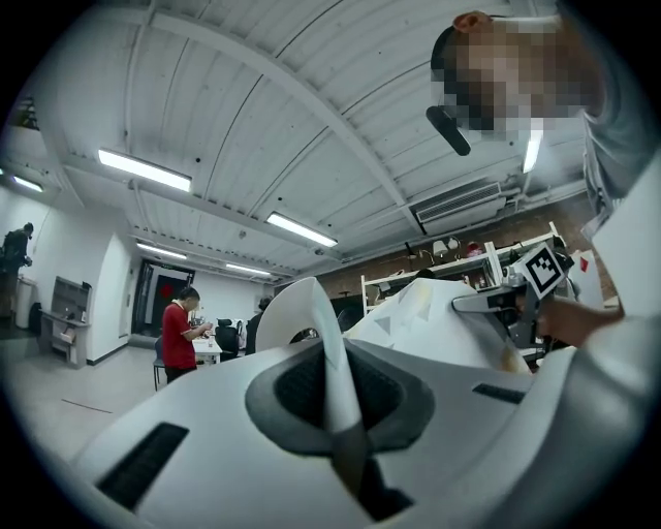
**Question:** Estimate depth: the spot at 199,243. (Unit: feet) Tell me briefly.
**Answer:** I'd estimate 10.0 feet.

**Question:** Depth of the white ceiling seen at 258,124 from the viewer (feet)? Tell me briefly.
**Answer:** 3.6 feet.

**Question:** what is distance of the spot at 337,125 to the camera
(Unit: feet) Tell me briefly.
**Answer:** I'd estimate 3.4 feet.

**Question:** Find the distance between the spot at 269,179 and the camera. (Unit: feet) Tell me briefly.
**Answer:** Somewhere near 5.8 feet.

